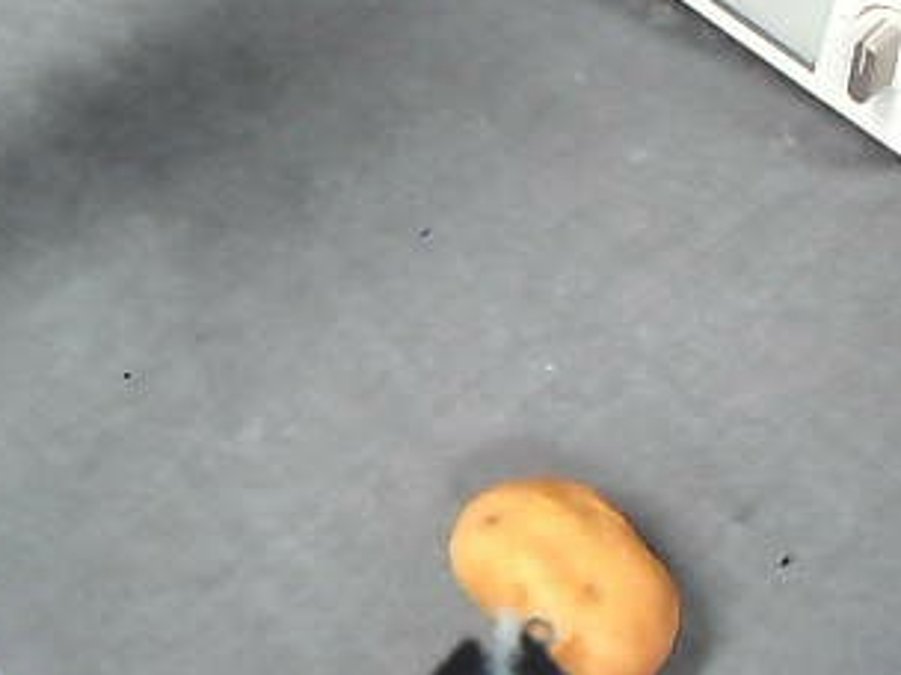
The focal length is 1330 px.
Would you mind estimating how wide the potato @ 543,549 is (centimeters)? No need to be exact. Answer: 5 centimeters
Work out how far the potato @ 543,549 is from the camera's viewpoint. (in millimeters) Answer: 471 millimeters
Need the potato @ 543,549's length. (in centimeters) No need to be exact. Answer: 9 centimeters
